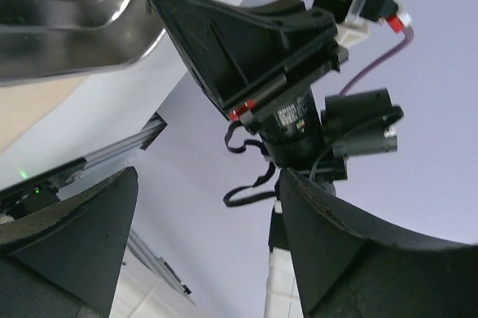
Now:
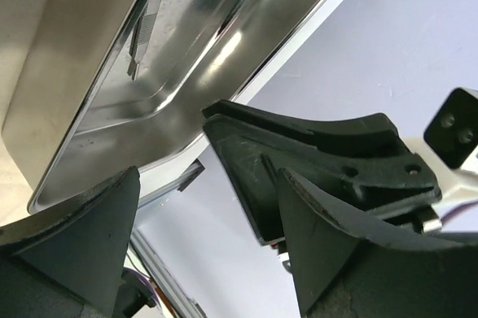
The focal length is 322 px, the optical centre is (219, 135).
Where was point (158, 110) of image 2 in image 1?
[110, 21]
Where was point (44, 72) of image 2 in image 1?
out of view
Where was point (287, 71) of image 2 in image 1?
hidden
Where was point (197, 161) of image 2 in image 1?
[158, 117]
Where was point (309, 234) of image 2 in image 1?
on the gripper
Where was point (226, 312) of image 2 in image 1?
[194, 267]
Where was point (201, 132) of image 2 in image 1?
[155, 45]
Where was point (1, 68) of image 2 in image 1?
out of view
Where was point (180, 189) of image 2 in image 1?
[143, 147]
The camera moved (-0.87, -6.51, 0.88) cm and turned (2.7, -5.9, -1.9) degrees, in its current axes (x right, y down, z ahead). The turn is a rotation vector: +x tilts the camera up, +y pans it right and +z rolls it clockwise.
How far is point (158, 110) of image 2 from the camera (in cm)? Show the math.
In image 1: (110, 21)
Lens distortion: small
Without the rotation = (110, 21) rotated by (-2.7, 5.9, 1.9) degrees = (151, 38)
Parallax in y = 38 − 110 = -72 px
Pixels from centre = 38 − 135 = -97 px
Depth = (focal length × move down − pixels from centre × move ahead) ÷ parallax = (322 × (-6.51) − (-97) × 0.88) ÷ (-72) = (-2096.22 − (-85.36)) ÷ (-72) = -2010.86 ÷ (-72) = 27.9 cm
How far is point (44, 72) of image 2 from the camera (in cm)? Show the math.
In image 1: out of view, so can't triangulate
Estimated depth ≈ 13.0 cm
